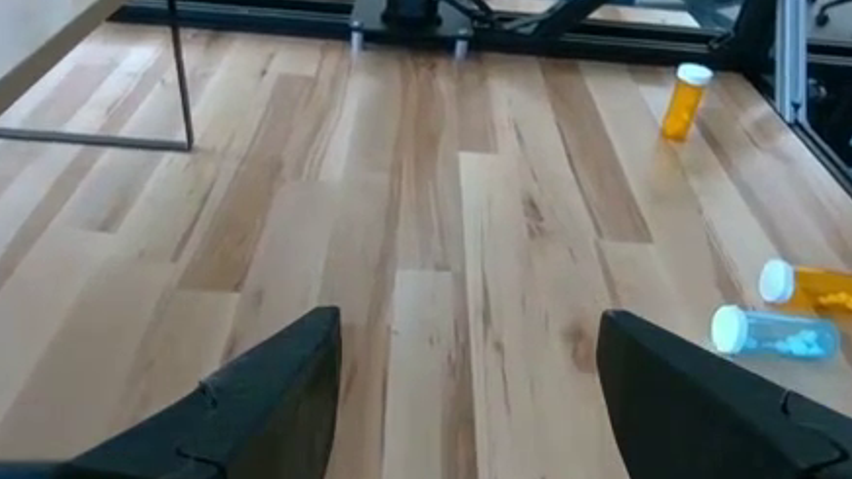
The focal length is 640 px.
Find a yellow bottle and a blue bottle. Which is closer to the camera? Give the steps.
Yellow bottle: at (825, 290), depth ≈ 38.5 cm
Blue bottle: at (747, 331), depth ≈ 34.6 cm
Comparison: 34.6 < 38.5
Closer to the camera: blue bottle
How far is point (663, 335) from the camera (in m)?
0.094
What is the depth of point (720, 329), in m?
0.359
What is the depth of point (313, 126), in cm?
51.6
